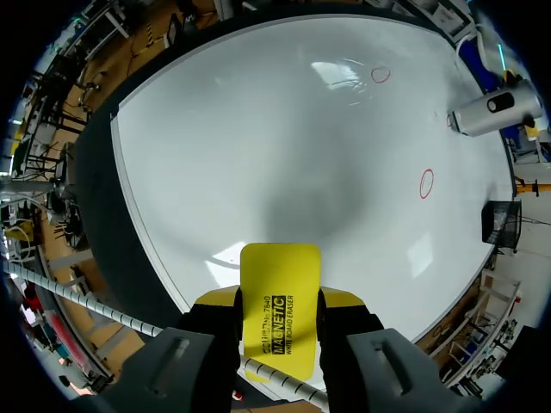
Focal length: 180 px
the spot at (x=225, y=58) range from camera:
165 millimeters.
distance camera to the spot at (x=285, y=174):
174 millimeters.
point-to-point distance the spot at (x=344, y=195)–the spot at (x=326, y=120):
82 millimeters.
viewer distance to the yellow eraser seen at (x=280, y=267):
99 millimeters.
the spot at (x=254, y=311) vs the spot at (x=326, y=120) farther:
The spot at (x=326, y=120).
